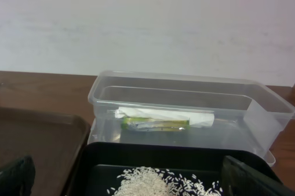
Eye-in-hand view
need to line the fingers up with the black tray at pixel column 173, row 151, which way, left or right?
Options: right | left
right

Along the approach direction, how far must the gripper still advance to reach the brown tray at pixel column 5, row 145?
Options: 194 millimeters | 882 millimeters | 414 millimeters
194 millimeters

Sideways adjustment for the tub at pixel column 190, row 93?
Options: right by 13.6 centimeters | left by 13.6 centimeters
right by 13.6 centimeters

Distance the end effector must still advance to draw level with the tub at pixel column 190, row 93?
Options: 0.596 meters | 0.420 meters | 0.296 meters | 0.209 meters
0.296 meters

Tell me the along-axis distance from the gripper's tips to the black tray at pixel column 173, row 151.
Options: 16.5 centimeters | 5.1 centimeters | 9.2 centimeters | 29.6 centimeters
16.5 centimeters

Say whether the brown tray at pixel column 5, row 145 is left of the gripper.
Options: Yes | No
Yes

